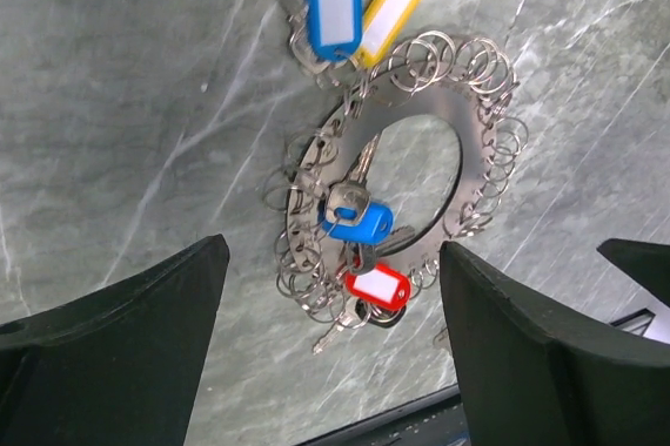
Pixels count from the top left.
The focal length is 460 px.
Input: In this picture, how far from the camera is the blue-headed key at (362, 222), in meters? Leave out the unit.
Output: 0.238
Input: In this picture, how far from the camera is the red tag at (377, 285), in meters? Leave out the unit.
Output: 0.262
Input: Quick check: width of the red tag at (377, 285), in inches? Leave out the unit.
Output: 0.9
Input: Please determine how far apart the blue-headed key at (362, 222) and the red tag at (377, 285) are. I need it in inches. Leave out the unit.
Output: 1.8
